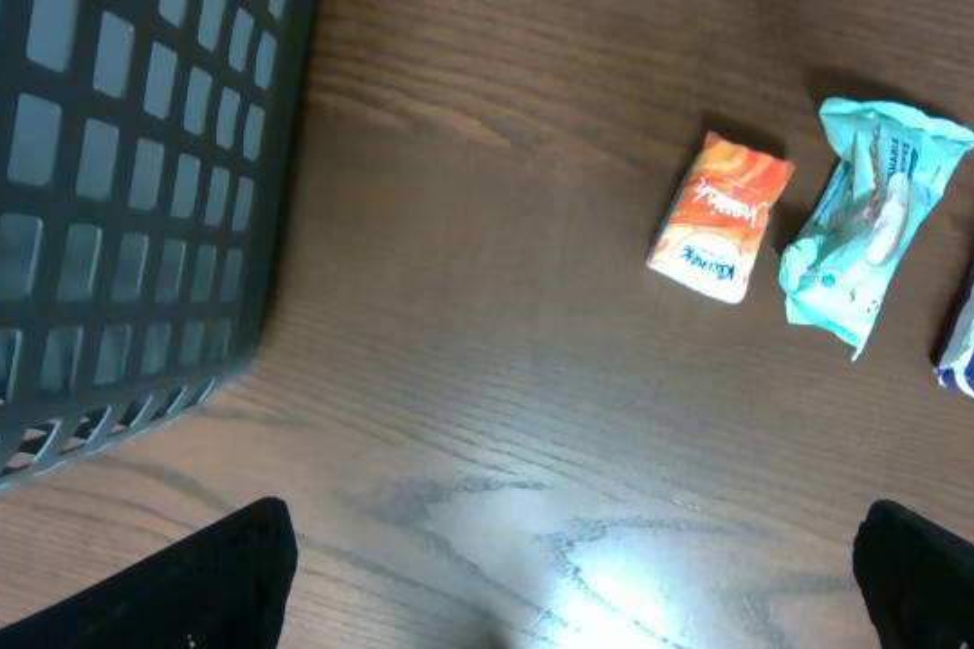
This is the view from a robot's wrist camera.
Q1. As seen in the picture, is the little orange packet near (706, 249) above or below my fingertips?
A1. Above

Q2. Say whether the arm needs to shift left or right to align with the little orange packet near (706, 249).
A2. Right

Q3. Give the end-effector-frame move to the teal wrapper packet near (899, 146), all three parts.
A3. Right by 6.0 inches, up by 1.1 inches and forward by 8.3 inches

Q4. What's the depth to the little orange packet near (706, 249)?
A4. About 11.3 inches

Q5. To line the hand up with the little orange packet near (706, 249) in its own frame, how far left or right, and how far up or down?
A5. Right by 2.6 inches and down by 0.8 inches

